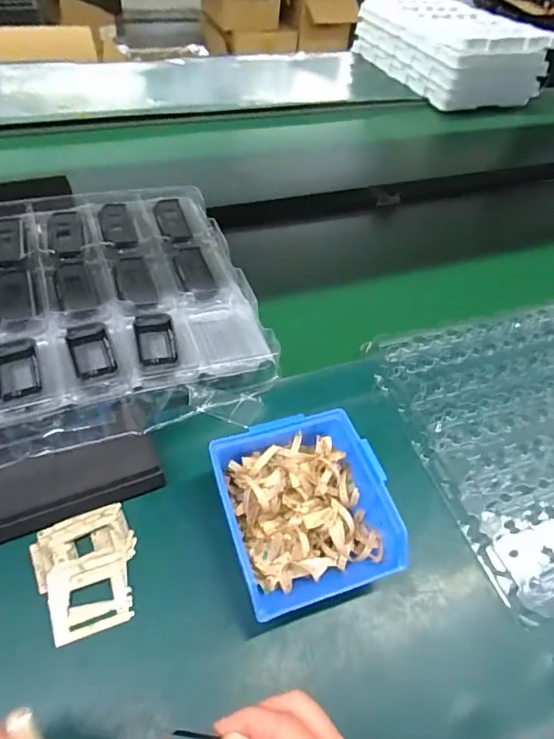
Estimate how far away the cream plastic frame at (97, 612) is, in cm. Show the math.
Edge pixels: (47, 604), (131, 589)
Physical span ≈ 6.4 cm
Apparent span = sqrt((131 - 47)^2 + (604 - 589)^2) = 85 px
Focal length ≈ 480 px
Depth = focal length * physical span / apparent span = 480 * 6.4 / 85 = 36.1 cm
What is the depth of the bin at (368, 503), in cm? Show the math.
Edge pixels: (277, 419), (339, 595)
Physical span ≈ 15.1 cm
Apparent span = sqrt((339 - 277)^2 + (595 - 419)^2) = 187 px
Depth = focal length * physical span / apparent span = 480 * 15.1 / 187 = 38.8 cm
